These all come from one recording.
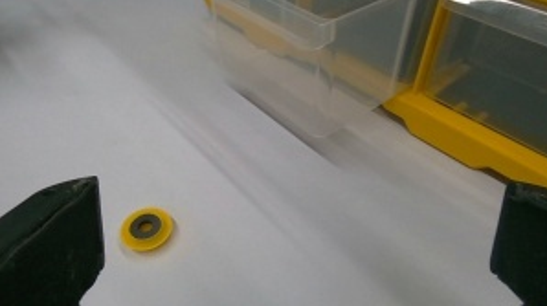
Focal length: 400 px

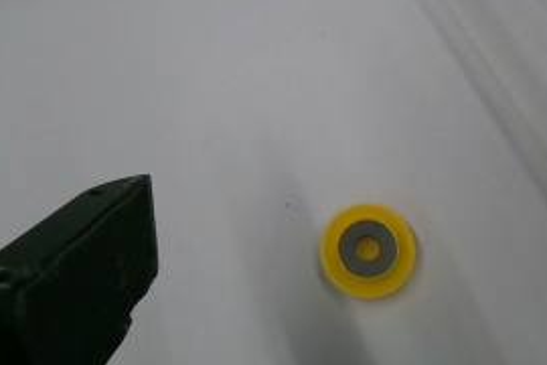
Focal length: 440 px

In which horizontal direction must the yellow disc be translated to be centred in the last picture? left
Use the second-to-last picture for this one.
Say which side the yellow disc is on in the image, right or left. left
